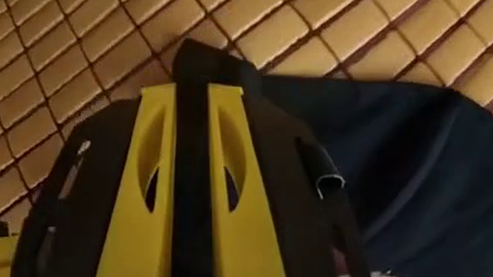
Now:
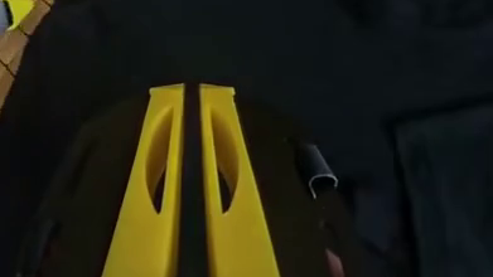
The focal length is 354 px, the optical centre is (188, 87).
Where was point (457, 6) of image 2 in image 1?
out of view
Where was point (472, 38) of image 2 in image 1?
out of view
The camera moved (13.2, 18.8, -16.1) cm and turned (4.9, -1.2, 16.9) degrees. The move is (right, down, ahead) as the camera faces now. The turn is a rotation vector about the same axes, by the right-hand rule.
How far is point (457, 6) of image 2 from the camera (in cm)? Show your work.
In image 1: out of view, so can't triangulate
Depth by eye ≈ 19.6 cm
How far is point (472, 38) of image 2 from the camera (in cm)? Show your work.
In image 1: out of view, so can't triangulate
Depth by eye ≈ 18.8 cm
